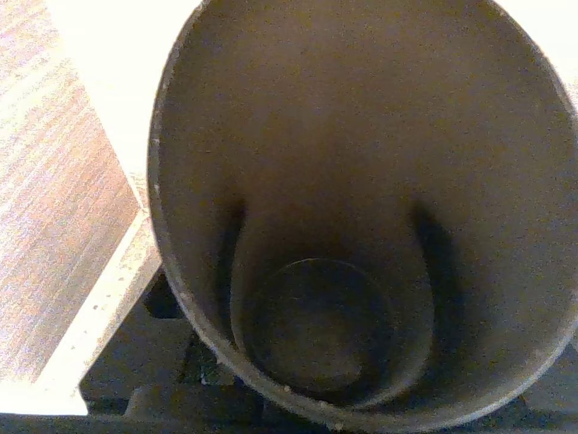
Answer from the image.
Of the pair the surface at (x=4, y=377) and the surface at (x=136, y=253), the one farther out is the surface at (x=136, y=253).
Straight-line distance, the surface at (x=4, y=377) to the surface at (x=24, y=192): 0.069 meters.
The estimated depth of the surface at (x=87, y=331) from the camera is 0.177 meters.
